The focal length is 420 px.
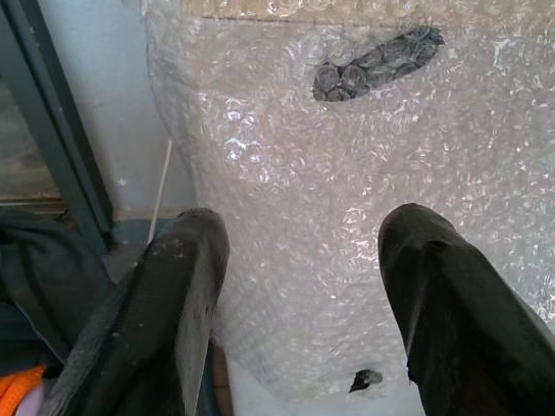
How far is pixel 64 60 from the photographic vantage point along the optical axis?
2.389ft

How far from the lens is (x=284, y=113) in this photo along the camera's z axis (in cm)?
19.0

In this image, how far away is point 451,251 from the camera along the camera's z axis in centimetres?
7.4

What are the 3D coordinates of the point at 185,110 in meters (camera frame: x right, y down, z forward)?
(-0.048, -0.050, 0.213)

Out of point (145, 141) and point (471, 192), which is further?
point (145, 141)

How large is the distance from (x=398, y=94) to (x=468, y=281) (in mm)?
132

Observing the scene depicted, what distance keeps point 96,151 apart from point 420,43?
0.824 meters

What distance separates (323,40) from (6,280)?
0.234m

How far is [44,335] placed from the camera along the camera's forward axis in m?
0.238

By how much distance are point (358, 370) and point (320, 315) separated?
69 millimetres

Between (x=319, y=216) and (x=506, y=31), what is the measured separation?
0.118m

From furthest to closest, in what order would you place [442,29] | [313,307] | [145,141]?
[145,141], [313,307], [442,29]

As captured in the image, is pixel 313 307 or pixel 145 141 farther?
pixel 145 141

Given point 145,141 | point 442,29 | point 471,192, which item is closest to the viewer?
point 442,29

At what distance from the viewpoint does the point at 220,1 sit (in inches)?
6.47

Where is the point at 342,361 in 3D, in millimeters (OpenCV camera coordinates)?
(46, 109, 294)

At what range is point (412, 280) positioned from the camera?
0.081m

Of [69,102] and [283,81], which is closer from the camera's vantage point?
[283,81]

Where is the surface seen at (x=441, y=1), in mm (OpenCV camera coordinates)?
(64, -81, 160)

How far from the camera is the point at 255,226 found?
0.235 meters

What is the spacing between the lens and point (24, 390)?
240 mm

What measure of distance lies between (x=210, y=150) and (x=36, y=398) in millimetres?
177

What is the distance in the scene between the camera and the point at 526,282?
9.41 inches
